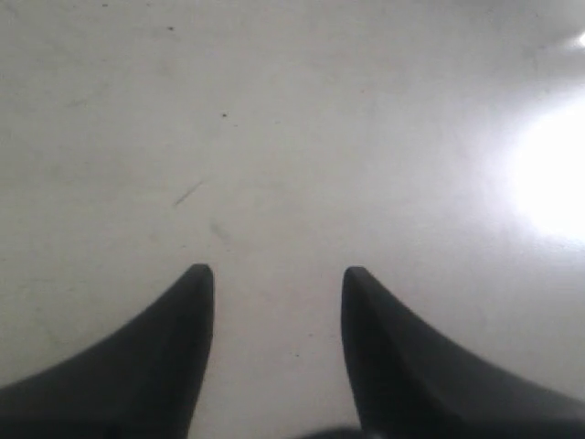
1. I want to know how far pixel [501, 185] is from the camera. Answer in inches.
Relative to the camera, pixel [501, 185] sits at a depth of 12 in.
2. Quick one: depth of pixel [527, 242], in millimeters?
The distance from the camera to pixel [527, 242] is 313 mm.
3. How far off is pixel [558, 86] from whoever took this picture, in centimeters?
Relative to the camera, pixel [558, 86] sits at a depth of 37 cm.
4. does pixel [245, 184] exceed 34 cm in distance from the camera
No.
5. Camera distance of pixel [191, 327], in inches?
Looking through the camera, pixel [191, 327] is about 4 in away.
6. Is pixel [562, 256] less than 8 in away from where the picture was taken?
No.
